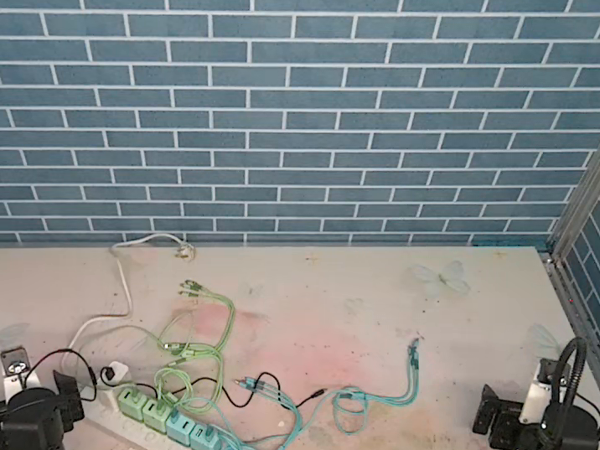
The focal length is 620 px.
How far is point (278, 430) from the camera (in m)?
0.978
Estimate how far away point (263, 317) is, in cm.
113.9
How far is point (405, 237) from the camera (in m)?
1.282
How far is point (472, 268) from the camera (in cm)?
121.7
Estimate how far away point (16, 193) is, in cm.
118.1
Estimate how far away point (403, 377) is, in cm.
105.6
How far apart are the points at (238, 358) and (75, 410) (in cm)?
30.7
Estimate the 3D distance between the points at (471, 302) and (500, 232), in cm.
20.3
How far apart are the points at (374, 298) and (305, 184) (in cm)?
25.1
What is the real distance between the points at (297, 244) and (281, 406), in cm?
37.8
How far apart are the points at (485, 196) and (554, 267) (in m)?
0.224
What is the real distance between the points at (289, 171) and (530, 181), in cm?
45.7
